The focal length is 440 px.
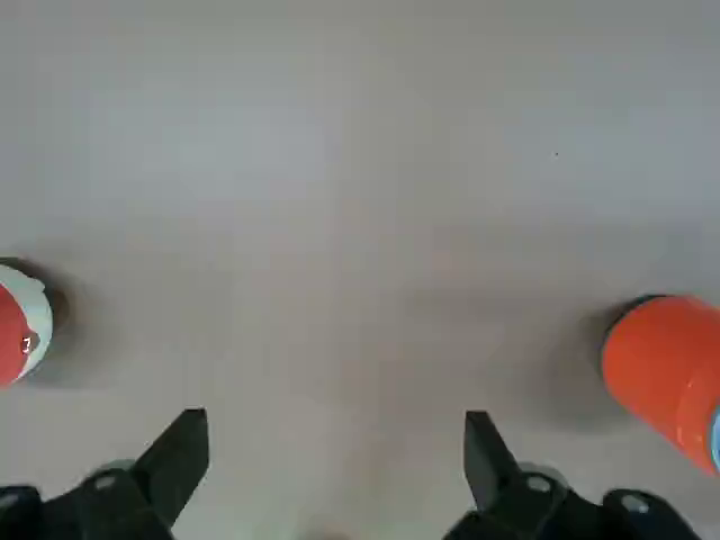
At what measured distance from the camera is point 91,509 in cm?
8.8

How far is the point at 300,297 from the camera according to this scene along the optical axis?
629 mm

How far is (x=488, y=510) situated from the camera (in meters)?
0.080

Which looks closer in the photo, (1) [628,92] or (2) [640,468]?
(1) [628,92]

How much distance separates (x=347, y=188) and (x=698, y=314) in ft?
1.558

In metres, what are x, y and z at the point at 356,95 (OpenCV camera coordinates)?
(-0.008, -0.240, 0.575)

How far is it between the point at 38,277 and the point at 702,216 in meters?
0.947

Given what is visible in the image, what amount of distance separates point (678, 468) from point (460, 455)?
343 mm

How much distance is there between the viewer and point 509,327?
634 millimetres

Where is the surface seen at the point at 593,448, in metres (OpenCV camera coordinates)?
(0.359, 0.267, 0.671)

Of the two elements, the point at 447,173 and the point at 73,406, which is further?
the point at 73,406

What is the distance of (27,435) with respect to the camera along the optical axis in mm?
678

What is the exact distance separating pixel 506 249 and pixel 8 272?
0.683m

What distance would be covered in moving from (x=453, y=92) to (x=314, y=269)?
0.994ft

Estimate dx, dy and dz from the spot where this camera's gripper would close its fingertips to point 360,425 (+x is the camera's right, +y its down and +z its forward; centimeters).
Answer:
(0.6, 17.8, 51.1)

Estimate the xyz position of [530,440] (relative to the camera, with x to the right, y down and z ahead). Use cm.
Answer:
(25.9, 25.3, 66.9)

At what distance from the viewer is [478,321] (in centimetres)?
63.3

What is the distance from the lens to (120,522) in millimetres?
79

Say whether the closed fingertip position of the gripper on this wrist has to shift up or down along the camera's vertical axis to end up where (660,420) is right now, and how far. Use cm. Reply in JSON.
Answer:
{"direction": "down", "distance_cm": 11.9}

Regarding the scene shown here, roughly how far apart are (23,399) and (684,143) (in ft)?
3.374

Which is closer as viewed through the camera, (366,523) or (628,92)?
(628,92)

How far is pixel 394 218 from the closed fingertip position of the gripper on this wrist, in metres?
0.471

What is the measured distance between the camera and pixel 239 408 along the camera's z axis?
664 millimetres

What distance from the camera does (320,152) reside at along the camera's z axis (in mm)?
590

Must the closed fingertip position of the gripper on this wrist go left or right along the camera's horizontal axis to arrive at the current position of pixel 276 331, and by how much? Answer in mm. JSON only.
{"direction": "left", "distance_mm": 117}
